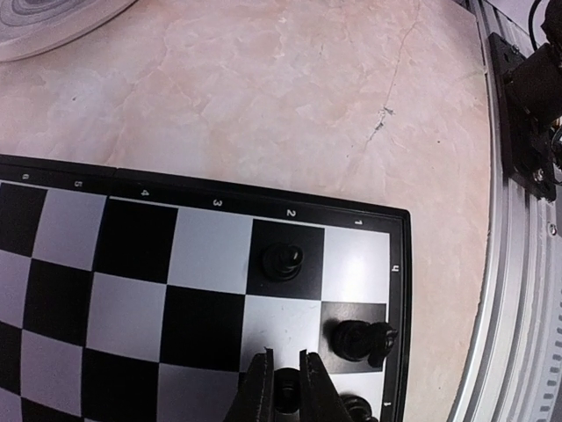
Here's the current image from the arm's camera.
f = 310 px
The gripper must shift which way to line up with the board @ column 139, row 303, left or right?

Left!

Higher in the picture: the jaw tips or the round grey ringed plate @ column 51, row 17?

The round grey ringed plate @ column 51, row 17 is higher in the picture.

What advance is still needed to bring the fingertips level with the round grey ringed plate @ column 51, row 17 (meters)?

Roughly 0.130 m.

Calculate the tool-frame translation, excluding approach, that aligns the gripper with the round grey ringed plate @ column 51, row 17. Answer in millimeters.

The gripper should go 164 mm left and 146 mm up.

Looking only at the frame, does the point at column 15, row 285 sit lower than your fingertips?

No.

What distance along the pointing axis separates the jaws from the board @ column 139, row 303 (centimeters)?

It's 2.0 cm.

